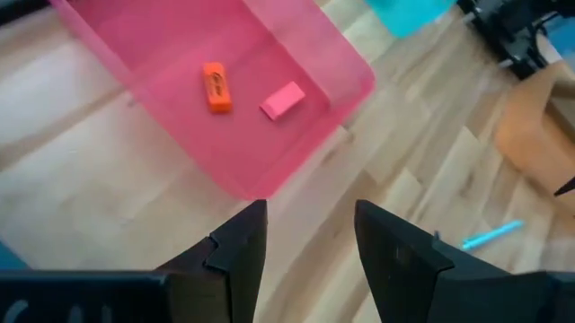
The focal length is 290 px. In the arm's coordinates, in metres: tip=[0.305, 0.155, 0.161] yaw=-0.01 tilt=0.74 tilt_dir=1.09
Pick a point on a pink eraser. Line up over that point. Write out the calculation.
Pink eraser: at (282, 100)
Where the gripper would land: (226, 237)
Error right in the picture ≈ 0.049 m
Error up in the picture ≈ 0.145 m
Picture right, in the arm's axes = (cos(yaw), sin(yaw)) = (cos(-0.01), sin(-0.01)) = (1.000, -0.010)
Picture up, in the arm's axes = (-sin(yaw), cos(yaw)) = (0.010, 1.000)
Move = error right × picture right + error up × picture up = 0.049 × (1.000, -0.010) + 0.145 × (0.010, 1.000) = (0.050, 0.145) m
Goal = tip + move = (0.305, 0.155) + (0.050, 0.145) = (0.355, 0.300) m
Length of the move = √(0.050² + 0.145²) = 0.153 m
Lined up before the move (within 0.02 m)? 0.153 ≥ 0.02, so no
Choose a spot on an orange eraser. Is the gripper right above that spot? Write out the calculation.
Orange eraser: at (214, 87)
Where the gripper would land: (226, 237)
Error right in the picture ≈ -0.024 m
Error up in the picture ≈ 0.145 m
Picture right, in the arm's axes = (cos(yaw), sin(yaw)) = (cos(-0.01), sin(-0.01)) = (1.000, -0.010)
Picture up, in the arm's axes = (-sin(yaw), cos(yaw)) = (0.010, 1.000)
Move = error right × picture right + error up × picture up = -0.024 × (1.000, -0.010) + 0.145 × (0.010, 1.000) = (-0.023, 0.145) m
Goal = tip + move = (0.305, 0.155) + (-0.023, 0.145) = (0.282, 0.300) m
Length of the move = √((-0.023)² + 0.145²) = 0.147 m
Lined up (within 0.02 m)? 0.147 ≥ 0.02, so no
